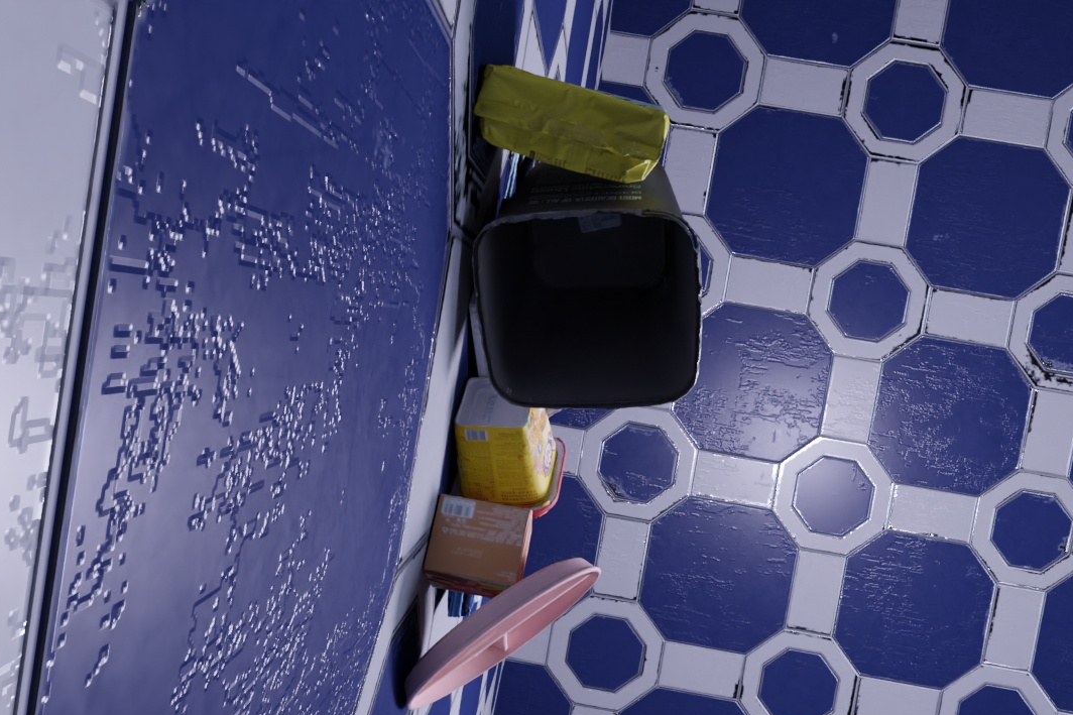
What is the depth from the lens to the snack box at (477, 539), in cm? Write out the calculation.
Opposite edges: (429, 538), (527, 556)
Actual span across the view: about 10.0 cm
Span in pixels = sqrt((527 - 429)^2 + (556 - 538)^2) = 100 px
Focal length: about 930 px
Distance from the camera = focal length * actual span / span in pixels = 930 * 10.0 / 100 = 93.0 cm
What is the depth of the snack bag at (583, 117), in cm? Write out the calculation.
Opposite edges: (476, 100), (662, 153)
Actual span across the view: about 17.5 cm
Span in pixels = sqrt((662 - 476)^2 + (153 - 100)^2) = 193 px
Distance from the camera = focal length * actual span / span in pixels = 930 * 17.5 / 193 = 84.3 cm
